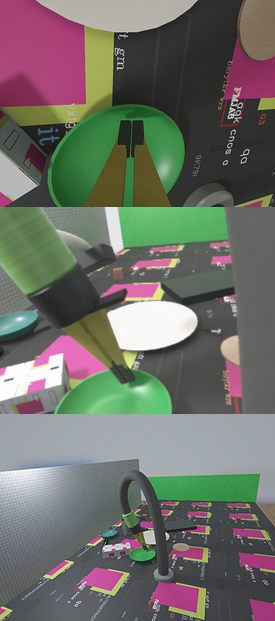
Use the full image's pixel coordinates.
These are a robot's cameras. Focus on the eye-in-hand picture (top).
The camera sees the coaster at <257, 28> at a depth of 20 centimeters.
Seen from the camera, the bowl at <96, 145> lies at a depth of 18 centimeters.
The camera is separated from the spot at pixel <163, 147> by 20 centimeters.
